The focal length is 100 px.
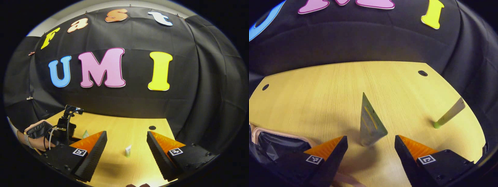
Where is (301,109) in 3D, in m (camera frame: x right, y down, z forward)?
(-0.228, 0.059, 0.244)

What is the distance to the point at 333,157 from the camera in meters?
0.08

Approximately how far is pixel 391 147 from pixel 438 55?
2.000 feet

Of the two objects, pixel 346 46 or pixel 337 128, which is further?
pixel 346 46

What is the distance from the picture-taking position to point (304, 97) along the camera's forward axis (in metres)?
0.28

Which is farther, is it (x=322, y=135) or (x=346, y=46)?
(x=346, y=46)

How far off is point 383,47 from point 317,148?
44.5 cm

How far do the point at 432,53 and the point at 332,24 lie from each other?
0.53 m

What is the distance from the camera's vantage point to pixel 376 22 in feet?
0.91

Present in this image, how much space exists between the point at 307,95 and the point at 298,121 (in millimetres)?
114

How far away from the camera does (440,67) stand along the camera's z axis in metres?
0.56

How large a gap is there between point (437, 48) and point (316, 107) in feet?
2.18

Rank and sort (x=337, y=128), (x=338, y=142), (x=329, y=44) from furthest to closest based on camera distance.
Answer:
(x=329, y=44), (x=337, y=128), (x=338, y=142)

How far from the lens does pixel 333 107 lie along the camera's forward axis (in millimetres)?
271

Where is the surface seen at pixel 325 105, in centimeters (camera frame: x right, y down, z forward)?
(-14.8, 4.3, 27.2)

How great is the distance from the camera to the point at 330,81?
353mm

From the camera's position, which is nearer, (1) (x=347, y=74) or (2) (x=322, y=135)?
(2) (x=322, y=135)

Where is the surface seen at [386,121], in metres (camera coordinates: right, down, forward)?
(0.037, 0.090, 0.261)

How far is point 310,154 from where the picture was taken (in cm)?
6.9

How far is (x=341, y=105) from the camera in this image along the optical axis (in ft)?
0.93

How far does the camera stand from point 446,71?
604 millimetres

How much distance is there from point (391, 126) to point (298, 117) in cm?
28.2

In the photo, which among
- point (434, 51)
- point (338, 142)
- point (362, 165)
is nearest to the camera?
point (338, 142)
